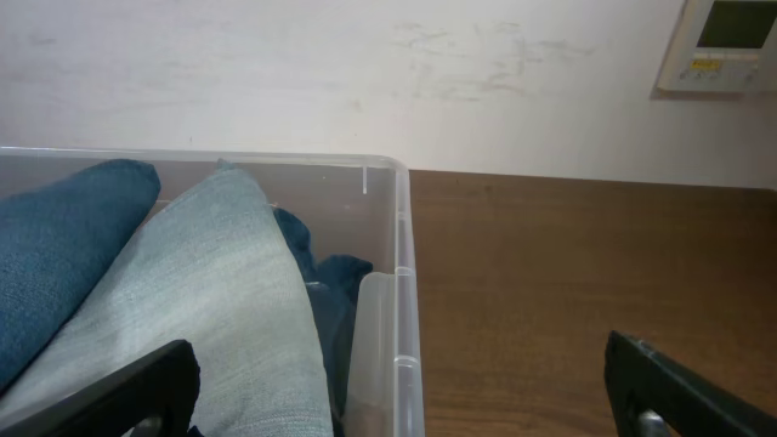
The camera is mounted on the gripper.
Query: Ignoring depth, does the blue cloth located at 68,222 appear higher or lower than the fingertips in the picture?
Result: The blue cloth located at 68,222 is higher in the picture.
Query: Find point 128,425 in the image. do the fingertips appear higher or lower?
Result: The fingertips are higher in the image.
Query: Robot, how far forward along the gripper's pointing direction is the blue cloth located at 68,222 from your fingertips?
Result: Approx. 13.1 centimetres.
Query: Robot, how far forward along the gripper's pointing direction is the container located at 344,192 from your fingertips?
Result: Approx. 22.4 centimetres.
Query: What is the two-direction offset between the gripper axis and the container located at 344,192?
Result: In gripper coordinates, pointing the fingers straight at the container located at 344,192 calls for a shift of 3.4 centimetres to the left and 4.2 centimetres down.
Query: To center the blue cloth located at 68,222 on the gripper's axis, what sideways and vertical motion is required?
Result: To center the blue cloth located at 68,222 on the tool axis, the gripper moves 18.4 centimetres to the left and 2.6 centimetres down.
